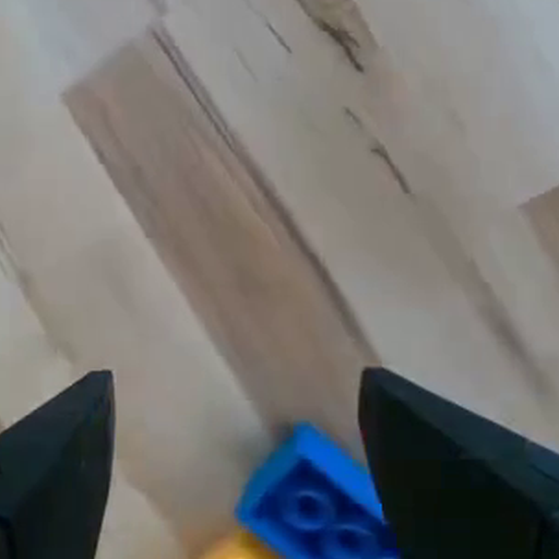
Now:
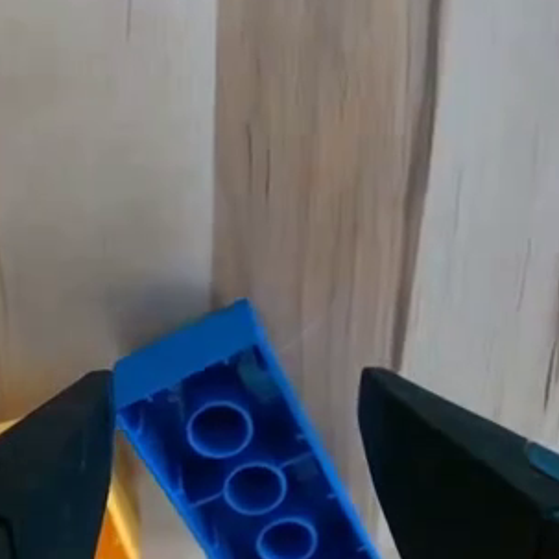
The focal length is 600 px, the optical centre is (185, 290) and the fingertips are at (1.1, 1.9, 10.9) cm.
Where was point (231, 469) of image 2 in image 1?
[329, 535]
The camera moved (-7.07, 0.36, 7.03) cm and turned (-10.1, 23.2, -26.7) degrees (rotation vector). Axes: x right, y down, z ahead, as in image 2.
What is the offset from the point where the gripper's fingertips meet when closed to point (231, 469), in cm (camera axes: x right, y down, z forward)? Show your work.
Same point in image 1: (329, 535)
Lens distortion: small
With the camera's turn undone = (329, 535) rotated by (10.1, -23.2, 26.7) degrees = (-8, 406)
Disparity in x = -8 - 231 = -239 px
Pixels from centre = -8 - 185 = -193 px
Depth = (focal length * move right - pixels from centre * move ahead) / disparity = (600 * (-7.07) - (-193) * 7.03) / (-239) = (-4242 - (-1356.79)) / (-239) = -2885.21 / (-239) = 12.1 cm
Right of the camera = (x - centre x) * depth / focal length = (231 - 185) * 12.1 / 600 = 0.9 cm
Down from the camera = (y - centre y) * depth / focal length = (469 - 290) * 12.1 / 600 = 3.6 cm
From the fingertips = (right, down, depth) - fingertips = (0.9, 3.6, 12.1) - (1.1, 1.9, 10.9) = (-0.2, 1.7, 1.2) cm
Would closing now pinch that exact spot? no
